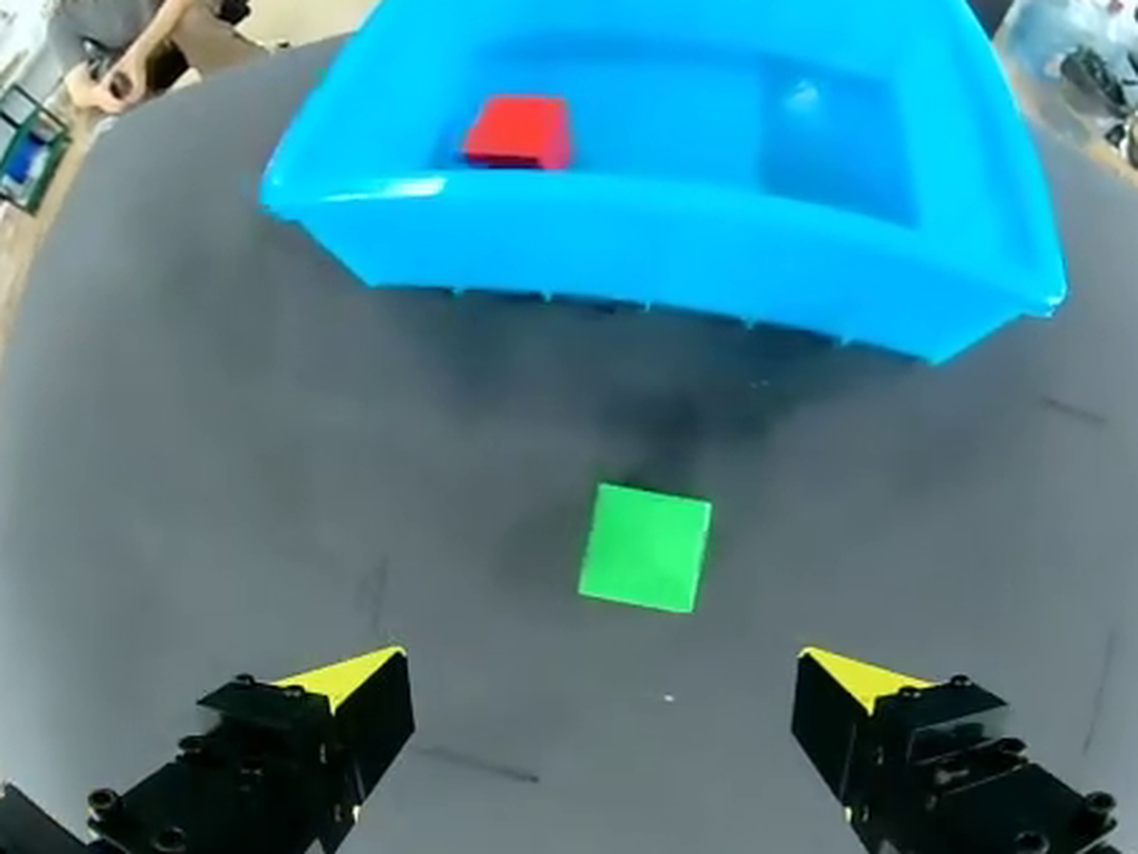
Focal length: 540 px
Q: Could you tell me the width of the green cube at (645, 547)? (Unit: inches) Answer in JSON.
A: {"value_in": 1.2}
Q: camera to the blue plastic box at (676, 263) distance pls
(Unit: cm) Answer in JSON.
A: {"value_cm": 14.0}
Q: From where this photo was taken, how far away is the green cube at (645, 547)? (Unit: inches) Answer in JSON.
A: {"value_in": 5.4}
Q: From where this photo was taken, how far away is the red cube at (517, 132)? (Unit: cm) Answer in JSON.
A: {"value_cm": 15.2}
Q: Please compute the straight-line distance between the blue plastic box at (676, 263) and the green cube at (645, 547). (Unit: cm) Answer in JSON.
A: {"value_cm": 7.8}
